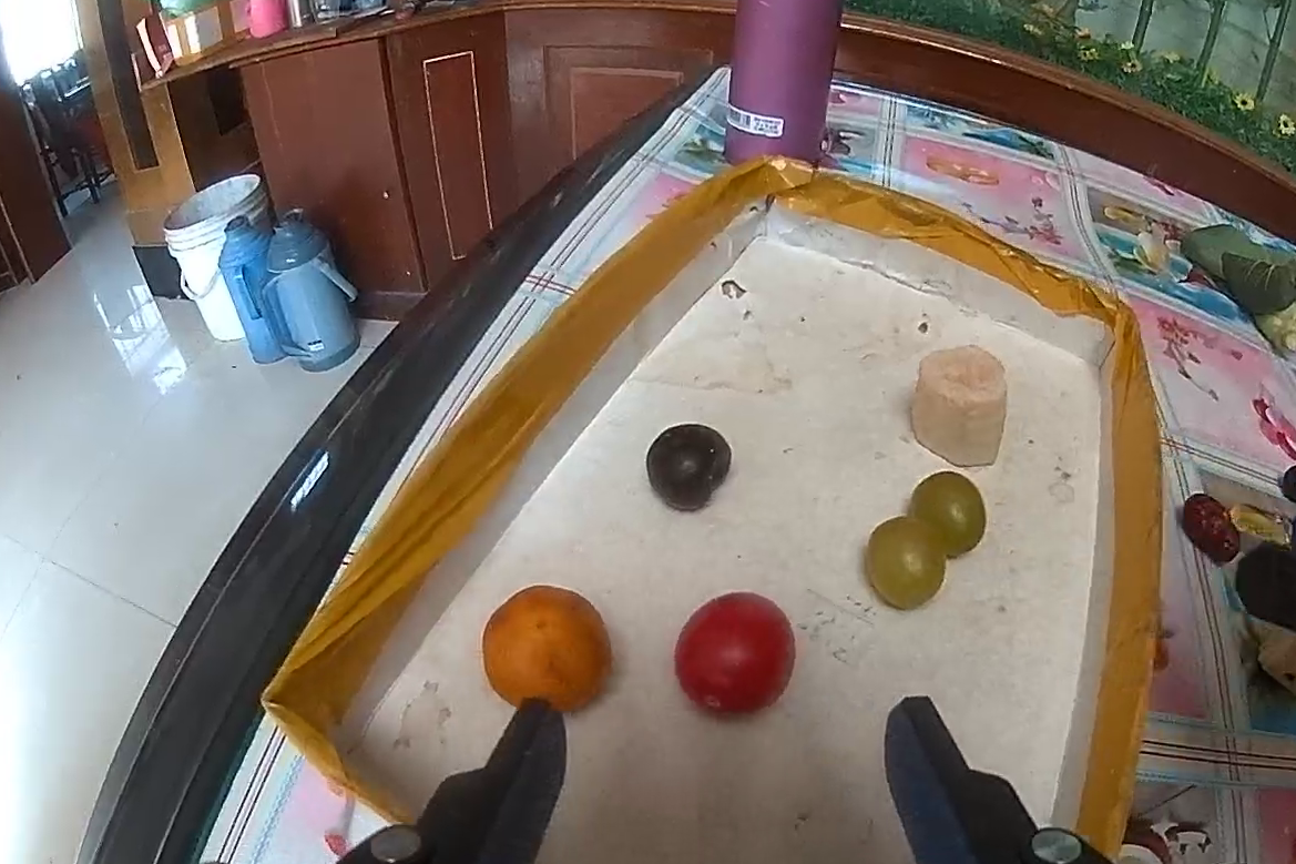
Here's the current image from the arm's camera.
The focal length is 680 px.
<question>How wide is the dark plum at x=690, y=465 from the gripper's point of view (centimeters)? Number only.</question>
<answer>2.4</answer>
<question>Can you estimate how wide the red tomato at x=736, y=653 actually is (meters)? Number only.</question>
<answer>0.030</answer>
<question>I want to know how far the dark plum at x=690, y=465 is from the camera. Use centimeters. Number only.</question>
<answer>20.1</answer>
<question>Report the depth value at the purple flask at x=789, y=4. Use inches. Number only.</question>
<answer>11.6</answer>
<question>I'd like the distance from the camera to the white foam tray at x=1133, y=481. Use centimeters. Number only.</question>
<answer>20.2</answer>
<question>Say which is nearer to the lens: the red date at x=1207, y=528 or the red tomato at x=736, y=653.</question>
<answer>red tomato</answer>
